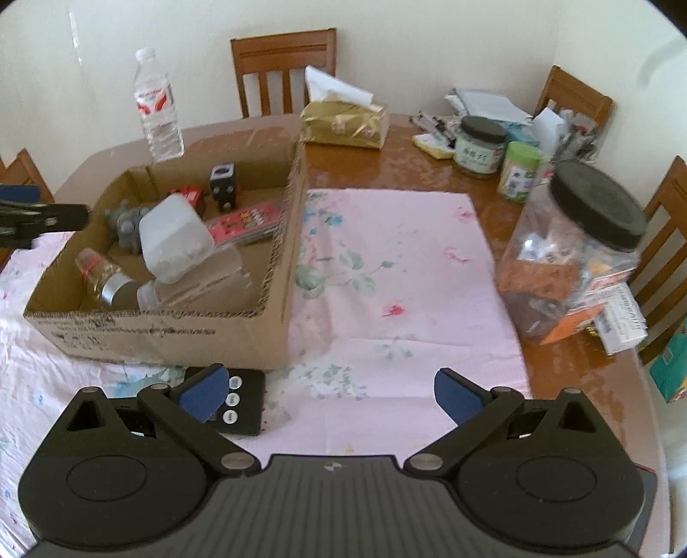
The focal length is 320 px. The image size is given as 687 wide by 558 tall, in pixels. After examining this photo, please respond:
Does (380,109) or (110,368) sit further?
(380,109)

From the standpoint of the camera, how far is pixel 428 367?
0.243 metres

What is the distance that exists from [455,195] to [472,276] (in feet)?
0.465

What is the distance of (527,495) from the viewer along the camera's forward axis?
40 mm

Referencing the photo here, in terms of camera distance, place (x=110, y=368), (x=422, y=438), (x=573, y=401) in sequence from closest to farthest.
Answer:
1. (x=573, y=401)
2. (x=422, y=438)
3. (x=110, y=368)

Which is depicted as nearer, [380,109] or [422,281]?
[422,281]

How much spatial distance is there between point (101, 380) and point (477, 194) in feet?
1.623

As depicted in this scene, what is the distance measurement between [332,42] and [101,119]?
42.89 inches

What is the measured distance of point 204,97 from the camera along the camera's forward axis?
104.8cm

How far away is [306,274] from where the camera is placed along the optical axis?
0.307 metres

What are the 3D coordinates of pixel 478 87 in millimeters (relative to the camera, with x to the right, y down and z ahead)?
(604, -859, 1021)

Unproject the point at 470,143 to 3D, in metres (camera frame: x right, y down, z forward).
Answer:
(0.194, -0.213, 0.384)

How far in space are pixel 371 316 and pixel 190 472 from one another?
0.769 feet

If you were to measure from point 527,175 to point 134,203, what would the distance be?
0.537 meters

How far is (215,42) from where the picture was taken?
2.846 feet

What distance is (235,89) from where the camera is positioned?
103.7 cm

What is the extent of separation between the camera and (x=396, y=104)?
1.119 meters

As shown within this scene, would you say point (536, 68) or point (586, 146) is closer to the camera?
point (586, 146)

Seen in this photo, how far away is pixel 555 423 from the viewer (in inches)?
2.40

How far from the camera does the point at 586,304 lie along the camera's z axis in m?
0.199

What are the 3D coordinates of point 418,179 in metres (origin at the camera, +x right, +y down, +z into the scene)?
(0.119, -0.160, 0.413)

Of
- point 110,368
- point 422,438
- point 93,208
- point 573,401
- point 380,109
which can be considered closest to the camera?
point 573,401

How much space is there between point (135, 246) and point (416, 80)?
3.963 feet
